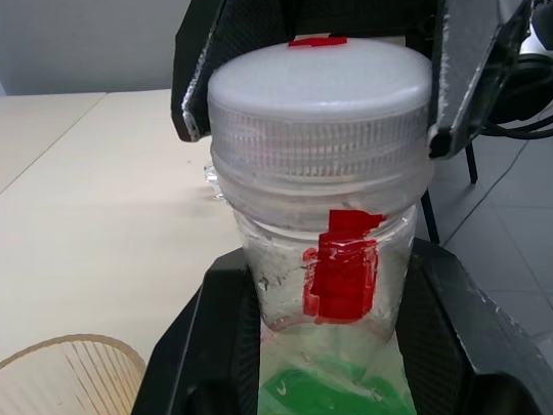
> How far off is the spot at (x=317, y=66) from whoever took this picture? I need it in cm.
roughly 6.4cm
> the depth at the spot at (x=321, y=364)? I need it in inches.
roughly 3.4in
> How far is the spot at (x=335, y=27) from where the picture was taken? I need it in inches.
roughly 4.4in
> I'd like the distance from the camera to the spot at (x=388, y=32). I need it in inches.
roughly 4.3in
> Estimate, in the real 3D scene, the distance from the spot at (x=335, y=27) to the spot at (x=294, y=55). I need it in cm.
roughly 5.1cm
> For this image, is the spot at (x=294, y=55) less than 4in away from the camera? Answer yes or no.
yes
